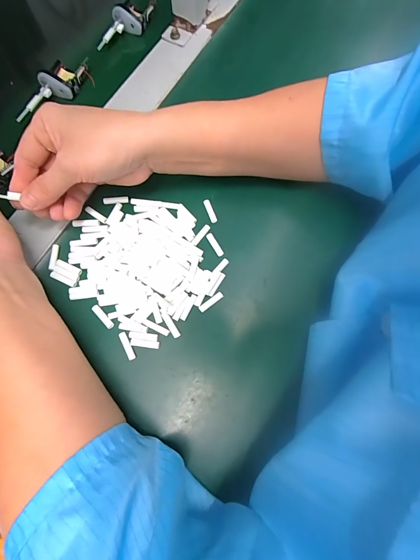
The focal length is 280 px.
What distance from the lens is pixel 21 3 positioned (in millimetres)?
589

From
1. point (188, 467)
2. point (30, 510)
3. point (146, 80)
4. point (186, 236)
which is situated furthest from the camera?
point (146, 80)

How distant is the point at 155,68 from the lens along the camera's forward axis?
30.6 cm

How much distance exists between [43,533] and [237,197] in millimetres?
258

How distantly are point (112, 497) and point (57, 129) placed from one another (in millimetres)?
234

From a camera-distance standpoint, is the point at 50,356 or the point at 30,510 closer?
the point at 30,510

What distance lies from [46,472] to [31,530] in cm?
2.2

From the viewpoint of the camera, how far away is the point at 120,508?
137 mm

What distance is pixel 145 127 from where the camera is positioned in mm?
195

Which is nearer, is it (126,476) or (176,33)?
(126,476)

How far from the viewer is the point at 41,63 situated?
64.8 cm

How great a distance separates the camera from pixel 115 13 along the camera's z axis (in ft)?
1.063

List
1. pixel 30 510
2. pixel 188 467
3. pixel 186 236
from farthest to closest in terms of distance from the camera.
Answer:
pixel 186 236, pixel 188 467, pixel 30 510

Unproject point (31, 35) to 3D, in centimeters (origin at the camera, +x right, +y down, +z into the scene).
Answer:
(-39.8, -54.5, 61.4)

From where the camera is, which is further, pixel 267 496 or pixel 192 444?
pixel 192 444

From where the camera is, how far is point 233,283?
0.237 metres

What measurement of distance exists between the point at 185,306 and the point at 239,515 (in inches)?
5.37

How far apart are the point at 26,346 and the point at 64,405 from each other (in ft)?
0.141

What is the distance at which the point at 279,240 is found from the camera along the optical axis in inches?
10.12

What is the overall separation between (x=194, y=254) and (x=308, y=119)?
0.135 meters

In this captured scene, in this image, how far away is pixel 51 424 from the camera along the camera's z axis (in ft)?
0.490

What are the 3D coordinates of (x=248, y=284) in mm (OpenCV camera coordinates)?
(33, 4, 239)

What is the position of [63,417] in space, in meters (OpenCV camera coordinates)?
(-0.082, 0.077, 0.153)
